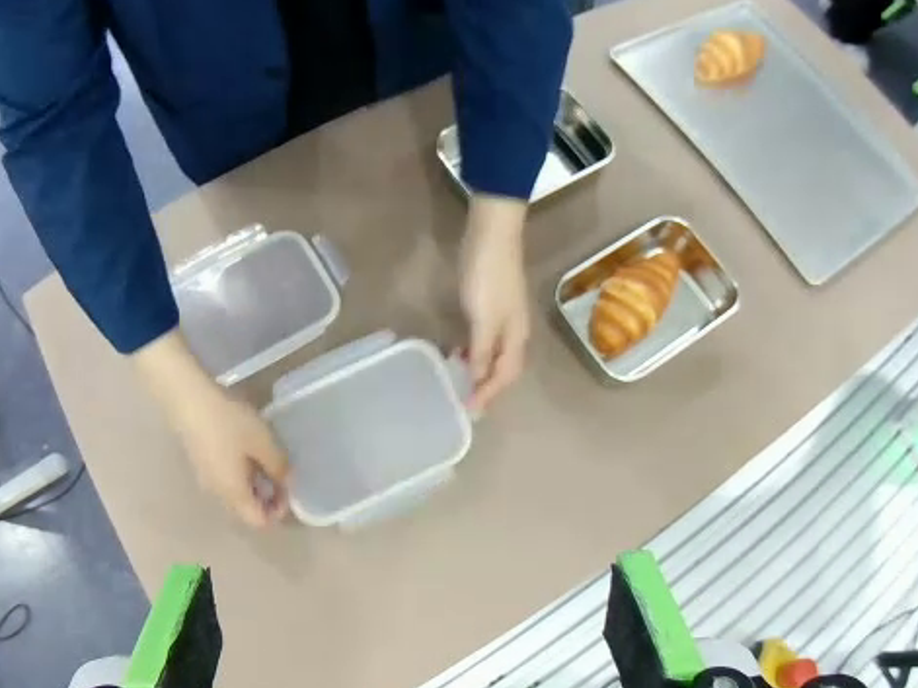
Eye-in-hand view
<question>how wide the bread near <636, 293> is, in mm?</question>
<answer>about 67 millimeters</answer>
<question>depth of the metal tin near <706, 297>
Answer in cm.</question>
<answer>about 73.8 centimeters</answer>
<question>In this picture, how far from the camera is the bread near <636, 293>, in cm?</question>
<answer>about 69.4 centimeters</answer>
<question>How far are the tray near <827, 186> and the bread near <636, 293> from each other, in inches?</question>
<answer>about 14.7 inches</answer>
